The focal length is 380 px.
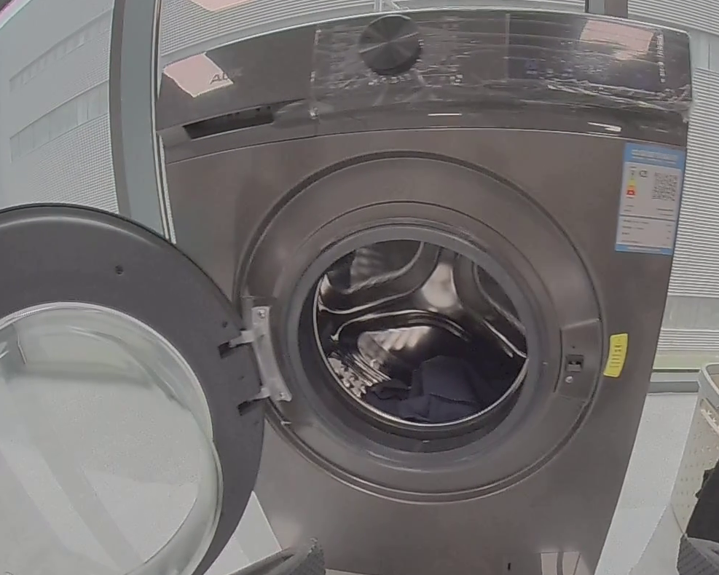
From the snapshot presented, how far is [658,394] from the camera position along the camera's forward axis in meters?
0.957

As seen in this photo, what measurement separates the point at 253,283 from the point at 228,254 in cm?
4.6

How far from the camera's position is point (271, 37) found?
38.8cm

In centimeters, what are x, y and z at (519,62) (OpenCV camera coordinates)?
(13.0, -21.4, 30.8)

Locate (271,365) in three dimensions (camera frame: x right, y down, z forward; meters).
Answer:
(-0.117, 0.098, 0.502)

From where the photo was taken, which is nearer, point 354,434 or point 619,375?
point 619,375

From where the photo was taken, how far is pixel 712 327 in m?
0.926

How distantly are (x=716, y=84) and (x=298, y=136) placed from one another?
1239 millimetres

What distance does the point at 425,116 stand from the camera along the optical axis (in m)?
0.353

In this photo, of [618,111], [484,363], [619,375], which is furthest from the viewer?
[484,363]

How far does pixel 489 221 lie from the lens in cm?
36.9

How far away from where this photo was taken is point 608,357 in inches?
13.71

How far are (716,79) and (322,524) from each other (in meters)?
1.542

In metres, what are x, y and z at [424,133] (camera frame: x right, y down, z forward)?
(0.055, -0.150, 0.359)

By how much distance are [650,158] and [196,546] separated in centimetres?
59.2

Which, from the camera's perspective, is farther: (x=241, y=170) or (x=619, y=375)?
(x=241, y=170)

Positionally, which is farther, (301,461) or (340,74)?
(301,461)

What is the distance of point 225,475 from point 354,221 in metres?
0.335

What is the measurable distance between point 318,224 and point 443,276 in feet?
0.986

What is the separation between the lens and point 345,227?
42.1 centimetres

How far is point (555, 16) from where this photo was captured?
0.961 ft

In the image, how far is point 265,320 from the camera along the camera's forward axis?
485 mm

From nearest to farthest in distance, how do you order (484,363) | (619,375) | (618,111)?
1. (618,111)
2. (619,375)
3. (484,363)
